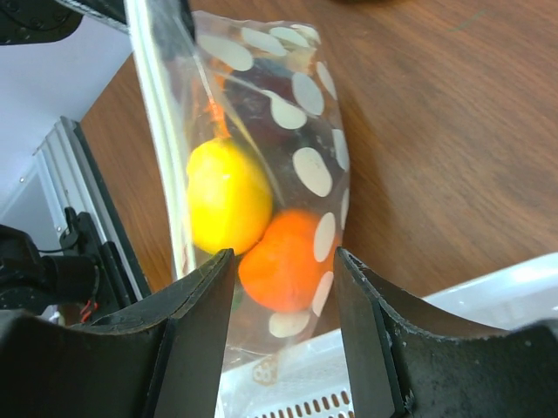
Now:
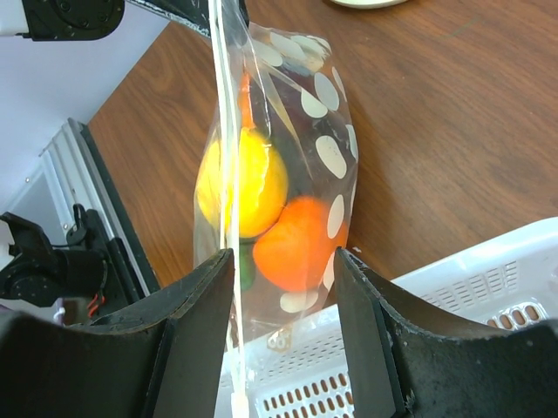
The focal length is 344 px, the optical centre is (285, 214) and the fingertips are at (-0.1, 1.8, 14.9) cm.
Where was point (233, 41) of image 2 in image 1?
[173, 53]
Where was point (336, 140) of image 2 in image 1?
[321, 150]
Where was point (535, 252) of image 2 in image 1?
[545, 290]
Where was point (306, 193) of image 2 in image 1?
[292, 208]
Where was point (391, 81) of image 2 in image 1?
[390, 80]
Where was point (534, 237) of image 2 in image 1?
[542, 272]
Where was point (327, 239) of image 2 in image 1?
[315, 262]
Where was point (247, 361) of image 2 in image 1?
[232, 394]
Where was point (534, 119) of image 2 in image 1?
[548, 124]
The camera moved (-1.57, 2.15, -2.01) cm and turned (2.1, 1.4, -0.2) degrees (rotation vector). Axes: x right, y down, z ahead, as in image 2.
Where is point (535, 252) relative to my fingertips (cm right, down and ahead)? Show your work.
Match in image 1: (545, 290)
Lens distortion: small
Without the rotation = (545, 290) rotated by (-2.1, -1.4, 0.2) degrees = (534, 303)
Parallax in y = 303 - 252 = 51 px
Pixels from centre = 303 - 214 = 89 px
Depth = (focal length · move down - pixels from centre · move ahead) / parallax = (344 · 2.15 - 89 · (-2.01)) / 51 = (739.6 - (-178.89)) / 51 = 918.49 / 51 = 18.0 cm
Right of the camera ≈ 13.3 cm
Down from the camera ≈ 2.0 cm
From the fingertips = (right, down, depth) - fingertips = (13.3, 2.0, 18.0) - (-0.1, 1.8, 14.9) = (13.4, 0.2, 3.1) cm
If I closed now, would that point be between the fingertips? no
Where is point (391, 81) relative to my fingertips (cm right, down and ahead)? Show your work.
Match in image 1: (390, 80)
Lens distortion: small
Without the rotation = (390, 80) rotated by (-2.1, -1.4, 0.2) degrees = (380, 96)
Parallax in y = 96 - 81 = 15 px
Pixels from centre = 96 - 214 = -118 px
Depth = (focal length · move down - pixels from centre · move ahead) / parallax = (344 · 2.15 - (-118) · (-2.01)) / 15 = (739.6 - 237.18) / 15 = 502.42 / 15 = 33.5 cm
Right of the camera = (x - centre x) · depth / focal length = (391 - 285) · 33.5 / 344 = 10.3 cm
Down from the camera = (y - centre y) · depth / focal length = (81 - 214) · 33.5 / 344 = -13.0 cm
From the fingertips = (right, down, depth) - fingertips = (10.3, -13.0, 33.5) - (-0.1, 1.8, 14.9) = (10.4, -14.8, 18.6) cm
If I closed now, would that point be between the fingertips? no
